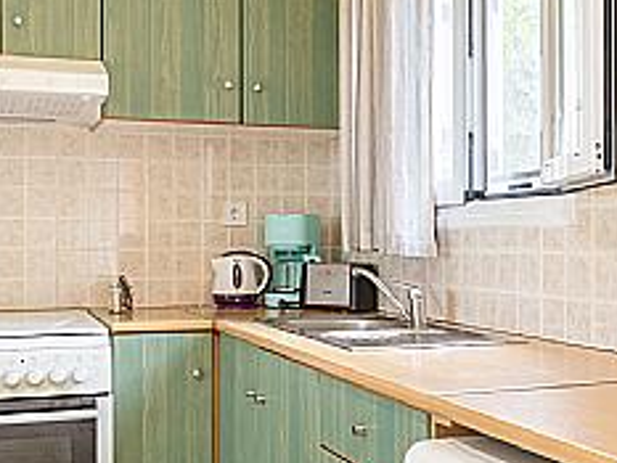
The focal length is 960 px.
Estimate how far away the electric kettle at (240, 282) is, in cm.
321.3
